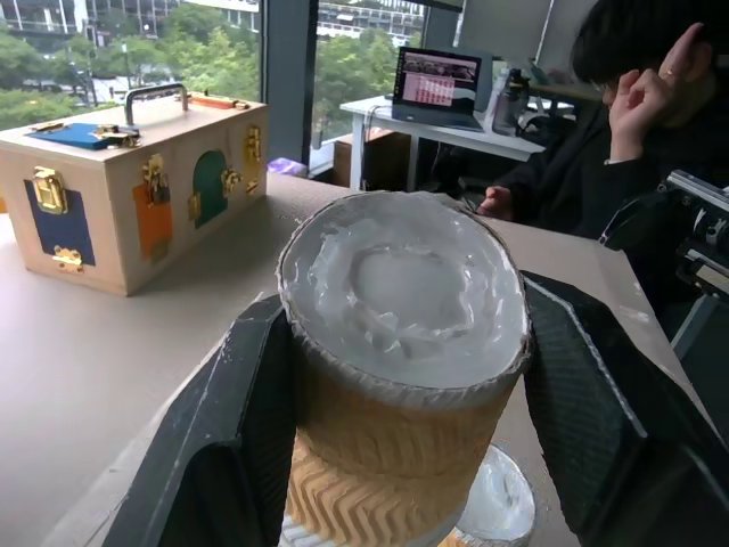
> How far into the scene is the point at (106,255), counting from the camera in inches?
The point at (106,255) appears at a camera distance of 15.9in.
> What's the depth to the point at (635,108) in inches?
From the viewpoint of this photo, the point at (635,108) is 28.7in away.
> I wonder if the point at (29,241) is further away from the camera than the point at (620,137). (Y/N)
N.
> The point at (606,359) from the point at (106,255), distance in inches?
The distance separating the point at (606,359) and the point at (106,255) is roughly 17.2in.
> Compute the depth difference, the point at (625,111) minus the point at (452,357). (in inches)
Subtracting the depth of the point at (452,357) from that of the point at (625,111) gives 26.1in.
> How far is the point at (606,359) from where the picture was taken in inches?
The depth of the point at (606,359) is 2.5in.
